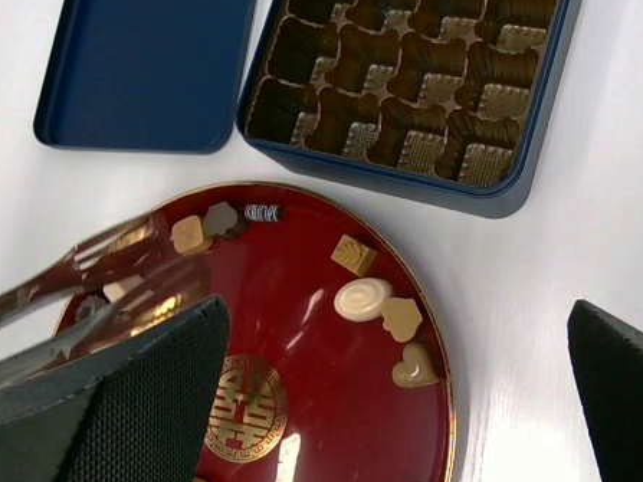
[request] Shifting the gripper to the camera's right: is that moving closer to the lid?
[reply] no
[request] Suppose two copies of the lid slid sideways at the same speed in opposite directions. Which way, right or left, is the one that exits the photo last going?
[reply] right
